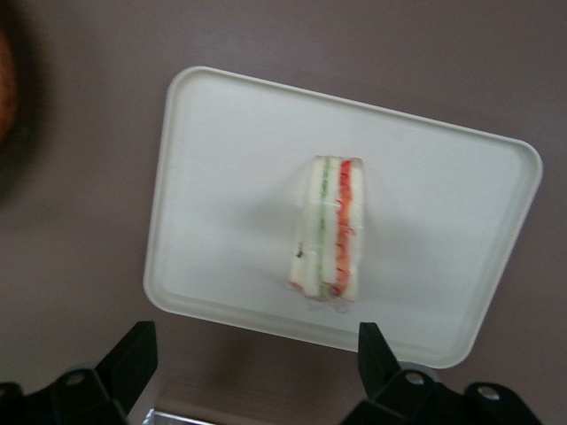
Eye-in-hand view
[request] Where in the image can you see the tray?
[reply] (x=222, y=177)
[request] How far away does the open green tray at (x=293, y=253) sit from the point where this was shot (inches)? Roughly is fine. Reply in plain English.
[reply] This photo doesn't show any open green tray.
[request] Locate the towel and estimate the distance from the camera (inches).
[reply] I can't find the towel in this picture.
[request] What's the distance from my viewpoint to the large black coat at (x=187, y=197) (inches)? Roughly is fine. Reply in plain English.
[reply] I can't spot any large black coat.
